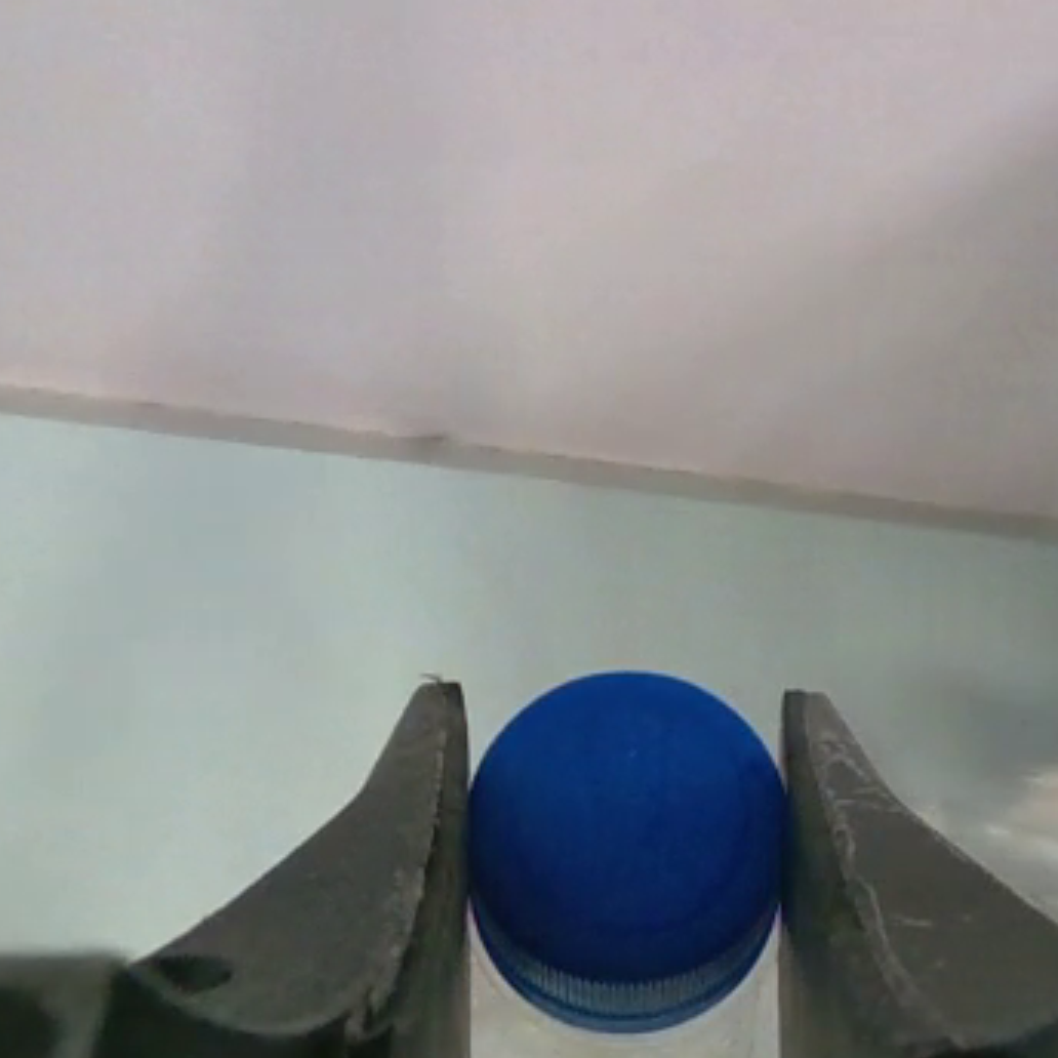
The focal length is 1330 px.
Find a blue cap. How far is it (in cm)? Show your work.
Pixel: (628, 853)
Edge pixels: (617, 1025), (638, 672)
Apparent size = sqrt((638 - 617)^2 + (1025 - 672)^2) = 354 px
True size: about 3.3 cm
Depth = focal length * true size / apparent size = 1330 * 3.3 / 354 = 12.4 cm
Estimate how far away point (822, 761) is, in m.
0.116
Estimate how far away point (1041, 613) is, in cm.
72.2
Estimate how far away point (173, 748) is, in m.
0.543
